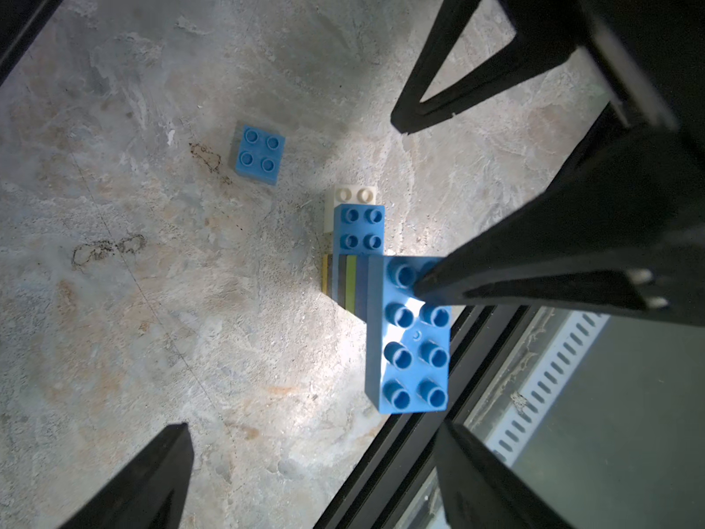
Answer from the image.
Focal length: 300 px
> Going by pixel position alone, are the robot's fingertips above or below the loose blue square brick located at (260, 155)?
In the shot, the robot's fingertips are below the loose blue square brick located at (260, 155).
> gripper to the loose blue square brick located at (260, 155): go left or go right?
The answer is left.
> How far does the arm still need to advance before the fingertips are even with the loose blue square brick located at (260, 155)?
About 0.173 m.
